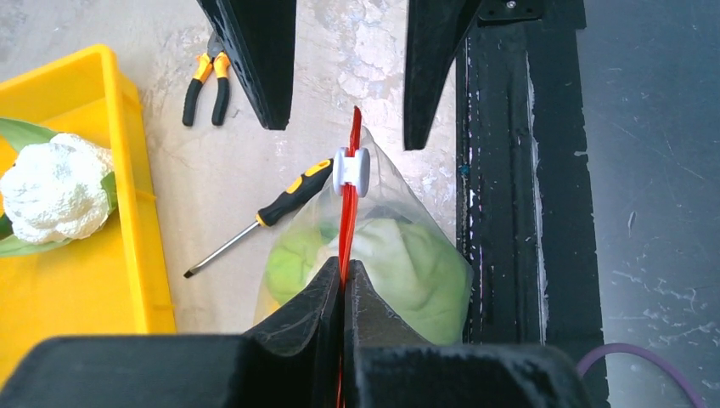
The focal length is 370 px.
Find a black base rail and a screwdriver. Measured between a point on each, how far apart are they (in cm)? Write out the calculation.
Black base rail: pixel (517, 212), depth ~ 34.9 cm
Screwdriver: pixel (261, 220), depth ~ 37.5 cm
Offset across the image ~ 25.2 cm
Depth offset = 37.5 - 34.9 = 2.6 cm
Straight-line distance = sqrt(offset across the image**2 + depth offset**2) = sqrt(25.2**2 + 2.6**2) = 25.3 cm
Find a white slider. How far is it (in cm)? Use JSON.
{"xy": [351, 170], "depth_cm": 11.5}
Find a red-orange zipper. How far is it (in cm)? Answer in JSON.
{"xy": [346, 221], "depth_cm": 11.6}
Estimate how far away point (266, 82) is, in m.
0.11
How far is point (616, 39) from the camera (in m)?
0.38
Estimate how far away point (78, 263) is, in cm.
40.6
